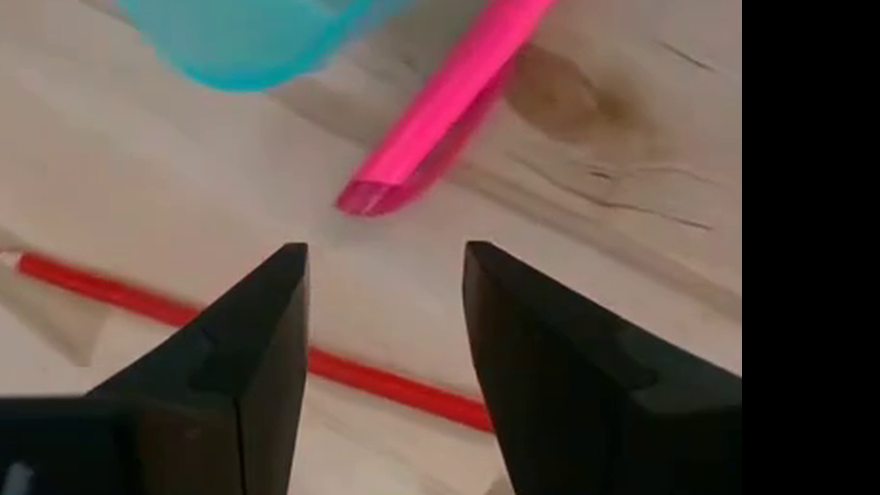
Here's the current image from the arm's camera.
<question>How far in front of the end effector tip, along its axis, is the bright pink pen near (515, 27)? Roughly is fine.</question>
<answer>about 2 inches</answer>
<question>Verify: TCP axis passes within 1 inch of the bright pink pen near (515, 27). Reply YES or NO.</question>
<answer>NO</answer>
